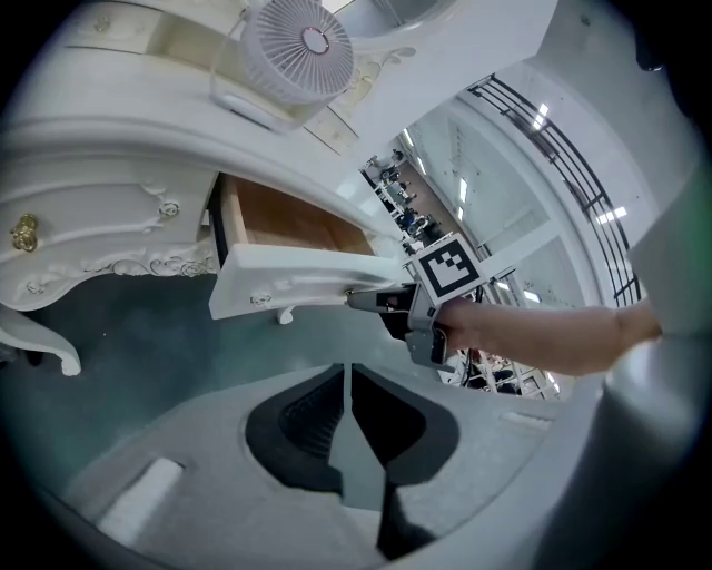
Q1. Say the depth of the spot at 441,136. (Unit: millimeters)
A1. approx. 2831 millimeters

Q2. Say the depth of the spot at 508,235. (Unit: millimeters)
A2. approx. 2885 millimeters

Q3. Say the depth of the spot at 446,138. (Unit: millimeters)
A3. approx. 2717 millimeters

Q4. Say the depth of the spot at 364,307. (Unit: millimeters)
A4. approx. 245 millimeters

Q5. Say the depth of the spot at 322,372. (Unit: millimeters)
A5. approx. 91 millimeters

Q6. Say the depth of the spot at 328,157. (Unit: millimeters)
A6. approx. 324 millimeters

